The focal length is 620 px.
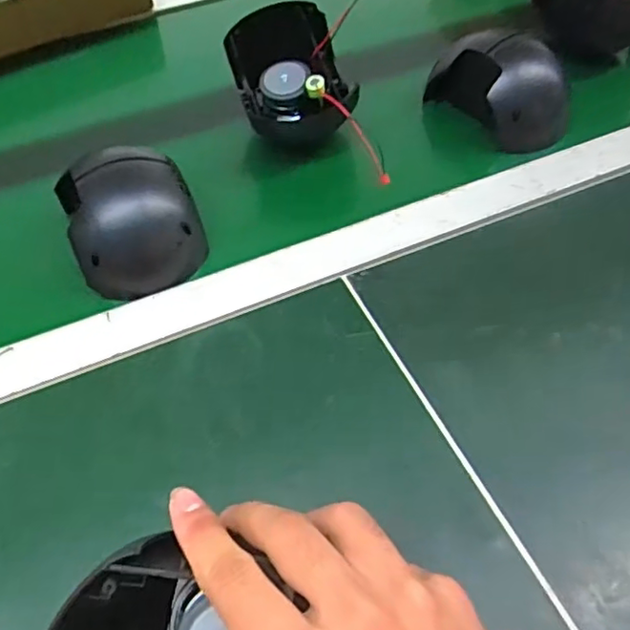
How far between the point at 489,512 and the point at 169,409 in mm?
195

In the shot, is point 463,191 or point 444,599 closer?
point 444,599

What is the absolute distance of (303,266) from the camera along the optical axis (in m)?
0.444

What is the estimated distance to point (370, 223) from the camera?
48.1cm

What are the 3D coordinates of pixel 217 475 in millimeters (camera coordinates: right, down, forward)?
(-56, 91, 353)

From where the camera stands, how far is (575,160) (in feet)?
1.693

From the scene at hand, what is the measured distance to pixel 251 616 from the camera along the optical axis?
0.702 feet

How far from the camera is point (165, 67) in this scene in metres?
0.735

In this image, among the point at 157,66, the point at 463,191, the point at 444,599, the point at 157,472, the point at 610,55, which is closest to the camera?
the point at 444,599

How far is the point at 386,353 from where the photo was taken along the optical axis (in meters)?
0.402

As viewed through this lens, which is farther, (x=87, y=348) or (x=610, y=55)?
(x=610, y=55)

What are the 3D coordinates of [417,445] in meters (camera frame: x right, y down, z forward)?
(0.059, 0.075, 0.359)

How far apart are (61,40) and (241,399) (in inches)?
20.03

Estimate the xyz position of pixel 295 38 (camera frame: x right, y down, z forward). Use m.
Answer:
(-0.017, -0.234, 0.526)

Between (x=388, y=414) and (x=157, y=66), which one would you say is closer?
(x=388, y=414)

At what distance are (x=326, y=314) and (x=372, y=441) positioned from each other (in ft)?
0.321

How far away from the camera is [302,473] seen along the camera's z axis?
1.154 ft

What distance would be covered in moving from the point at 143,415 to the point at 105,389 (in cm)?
3.4

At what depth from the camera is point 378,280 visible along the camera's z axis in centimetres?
44.4

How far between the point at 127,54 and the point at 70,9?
0.268 feet

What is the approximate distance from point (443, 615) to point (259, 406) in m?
0.186

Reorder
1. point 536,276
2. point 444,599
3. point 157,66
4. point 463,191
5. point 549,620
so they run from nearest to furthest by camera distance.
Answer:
point 444,599
point 549,620
point 536,276
point 463,191
point 157,66

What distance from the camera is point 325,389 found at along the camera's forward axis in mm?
384
